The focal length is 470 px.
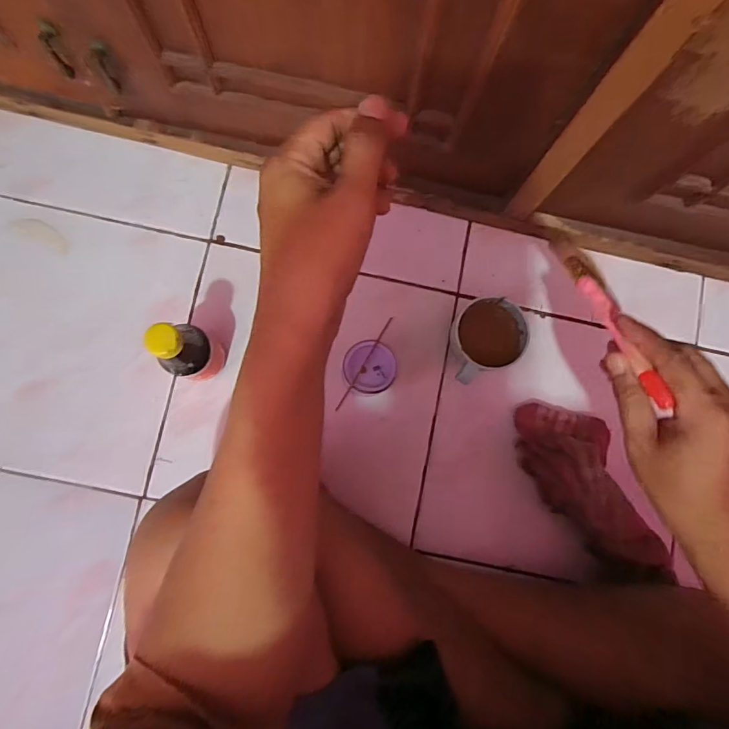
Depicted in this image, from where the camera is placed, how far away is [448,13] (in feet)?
1.05

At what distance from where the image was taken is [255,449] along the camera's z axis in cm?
24.6

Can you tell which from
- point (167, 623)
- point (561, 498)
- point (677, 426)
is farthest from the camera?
point (561, 498)

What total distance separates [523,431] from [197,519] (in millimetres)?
380

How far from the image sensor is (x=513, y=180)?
0.54 m

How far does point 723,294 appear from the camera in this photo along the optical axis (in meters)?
0.59

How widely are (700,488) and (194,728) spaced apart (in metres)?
0.33

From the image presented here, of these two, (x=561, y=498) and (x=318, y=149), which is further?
(x=561, y=498)

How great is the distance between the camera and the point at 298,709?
0.986 feet

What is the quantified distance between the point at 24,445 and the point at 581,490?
1.864 feet

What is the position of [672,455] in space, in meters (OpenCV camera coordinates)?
(0.201, 0.060, 0.307)

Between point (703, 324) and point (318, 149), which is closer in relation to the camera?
point (318, 149)

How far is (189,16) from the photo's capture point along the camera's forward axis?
36.7 centimetres

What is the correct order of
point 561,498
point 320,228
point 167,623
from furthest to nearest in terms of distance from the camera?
point 561,498 > point 167,623 > point 320,228

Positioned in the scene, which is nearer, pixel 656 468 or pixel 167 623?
pixel 167 623

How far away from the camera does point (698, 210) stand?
0.47 metres

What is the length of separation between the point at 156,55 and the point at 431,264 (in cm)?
34.2

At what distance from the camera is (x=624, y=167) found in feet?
1.42

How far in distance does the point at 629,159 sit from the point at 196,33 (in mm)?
386

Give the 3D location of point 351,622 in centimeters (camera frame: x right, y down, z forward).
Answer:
(-1.0, 19.5, 35.5)

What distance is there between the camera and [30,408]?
49.9cm

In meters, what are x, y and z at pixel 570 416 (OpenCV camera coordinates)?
(0.234, 0.059, 0.533)

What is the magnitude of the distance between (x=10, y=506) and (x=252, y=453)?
47.7 centimetres
